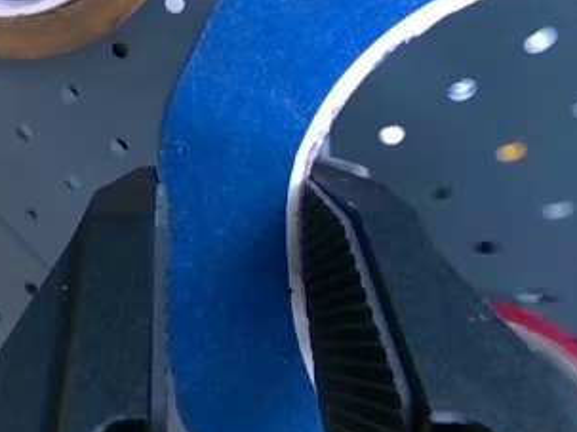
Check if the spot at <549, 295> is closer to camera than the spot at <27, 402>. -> no
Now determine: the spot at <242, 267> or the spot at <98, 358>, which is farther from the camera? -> Farther: the spot at <242, 267>
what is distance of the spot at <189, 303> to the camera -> 0.103m from the camera.
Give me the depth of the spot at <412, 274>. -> 0.076m from the camera.
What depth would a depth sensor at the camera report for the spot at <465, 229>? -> It's roughly 0.229m from the lens.
